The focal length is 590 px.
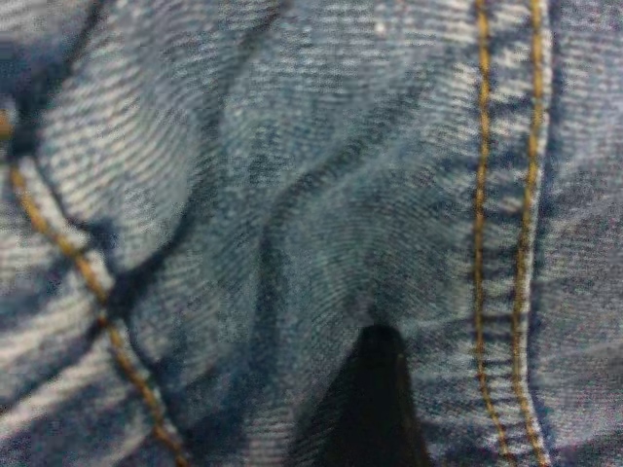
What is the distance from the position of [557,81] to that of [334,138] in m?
0.042

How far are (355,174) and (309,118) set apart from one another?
0.014 meters

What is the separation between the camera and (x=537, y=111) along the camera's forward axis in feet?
0.367

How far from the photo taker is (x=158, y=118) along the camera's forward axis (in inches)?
4.12

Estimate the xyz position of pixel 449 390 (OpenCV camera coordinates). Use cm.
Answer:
(2.8, 3.2, 12.8)

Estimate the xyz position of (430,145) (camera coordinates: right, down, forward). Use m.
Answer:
(0.021, -0.018, 0.113)

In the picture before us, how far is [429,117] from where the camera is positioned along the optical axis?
11.2 centimetres

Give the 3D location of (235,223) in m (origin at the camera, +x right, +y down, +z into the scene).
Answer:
(-0.016, -0.003, 0.115)

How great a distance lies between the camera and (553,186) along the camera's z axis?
11.5 centimetres

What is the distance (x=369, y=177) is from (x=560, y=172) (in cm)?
3.6

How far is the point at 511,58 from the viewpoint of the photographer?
0.110 meters

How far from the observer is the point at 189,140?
108 millimetres

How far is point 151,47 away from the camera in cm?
10.1

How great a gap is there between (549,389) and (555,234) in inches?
1.41

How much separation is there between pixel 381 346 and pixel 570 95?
5.9 centimetres

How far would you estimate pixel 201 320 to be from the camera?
11.7 cm

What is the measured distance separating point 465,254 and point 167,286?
2.33 inches

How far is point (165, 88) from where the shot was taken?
10.4cm
